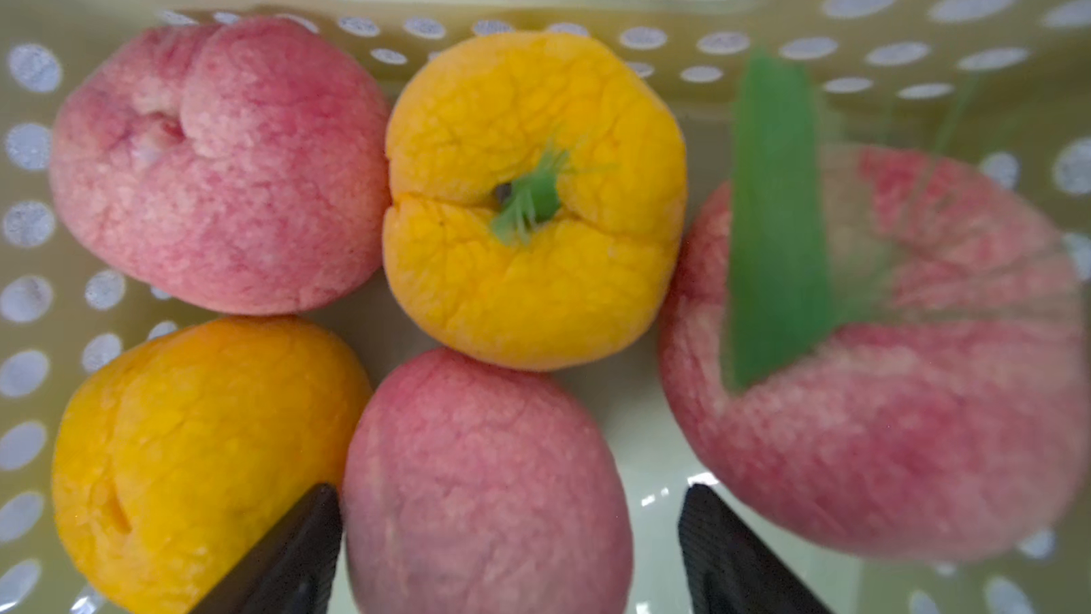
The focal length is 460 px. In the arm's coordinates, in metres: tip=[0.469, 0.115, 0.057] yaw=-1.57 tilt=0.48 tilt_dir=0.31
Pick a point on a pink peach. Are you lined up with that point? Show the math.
Pink peach: pixel (484, 498)
Spot straight below the gripper: (517, 510)
Gap right in the picture ≈ -0.002 m
Gap up in the picture ≈ 0.013 m
Picture right, in the arm's axes = (cos(yaw), sin(yaw)) = (cos(-1.57), sin(-1.57)) = (0.001, -1.000)
Picture up, in the arm's axes = (-sin(yaw), cos(yaw)) = (1.000, 0.001)
Move = gap right × picture right + gap up × picture up = -0.002 × (0.001, -1.000) + 0.013 × (1.000, 0.001) = (0.013, 0.002) m
Target = tip + move = (0.469, 0.115) + (0.013, 0.002) = (0.482, 0.117) m
Distance to move = √(0.013² + 0.002²) = 0.013 m
Lined up (within 0.02 m)? 0.013 < 0.02, so yes
